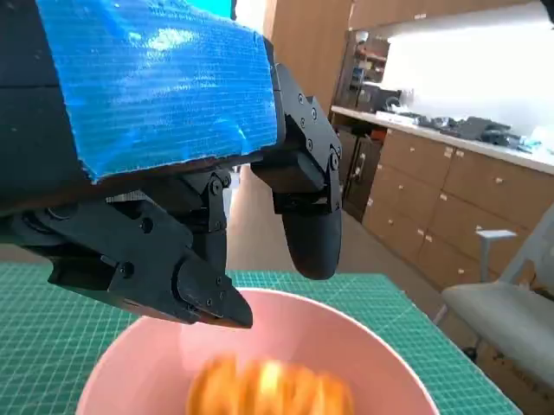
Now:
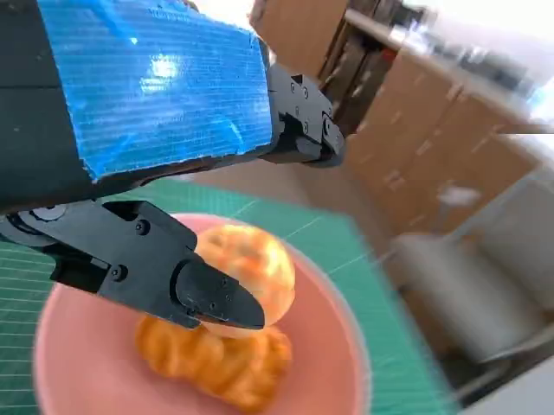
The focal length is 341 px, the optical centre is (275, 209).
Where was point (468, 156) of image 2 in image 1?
[483, 210]
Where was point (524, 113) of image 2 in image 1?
[523, 159]
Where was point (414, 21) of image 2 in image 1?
[393, 105]
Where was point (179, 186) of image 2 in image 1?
hidden
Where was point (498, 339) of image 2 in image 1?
out of view
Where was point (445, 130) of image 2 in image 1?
[451, 189]
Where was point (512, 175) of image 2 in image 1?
[534, 220]
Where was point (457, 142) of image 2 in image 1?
[467, 198]
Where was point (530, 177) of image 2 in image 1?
[552, 217]
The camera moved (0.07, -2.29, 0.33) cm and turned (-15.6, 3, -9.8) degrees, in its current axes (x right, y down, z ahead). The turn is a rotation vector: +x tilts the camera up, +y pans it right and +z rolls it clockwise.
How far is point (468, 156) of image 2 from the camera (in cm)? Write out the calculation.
Same point in image 1: (483, 210)
Lens distortion: small
Without the rotation = (483, 210) rotated by (15.6, -3, 9.8) degrees = (468, 151)
Disparity in y = 151 − 156 = -5 px, too small to triangulate
Estimated depth ≈ 167.9 cm
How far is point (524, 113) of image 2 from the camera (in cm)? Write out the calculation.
Same point in image 1: (523, 159)
Lens distortion: small
Without the rotation = (523, 159) rotated by (15.6, -3, 9.8) degrees = (524, 106)
Disparity in y = 106 − 113 = -7 px, too small to triangulate
Estimated depth ≈ 147.7 cm
